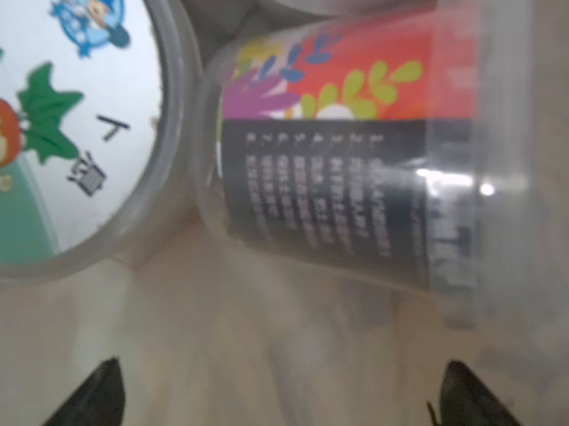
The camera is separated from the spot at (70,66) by 4 inches.
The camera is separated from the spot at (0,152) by 4 inches.
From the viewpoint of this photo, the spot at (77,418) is 3 inches away.
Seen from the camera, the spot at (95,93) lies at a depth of 4 inches.
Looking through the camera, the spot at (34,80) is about 4 inches away.
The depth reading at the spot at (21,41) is 4 inches.
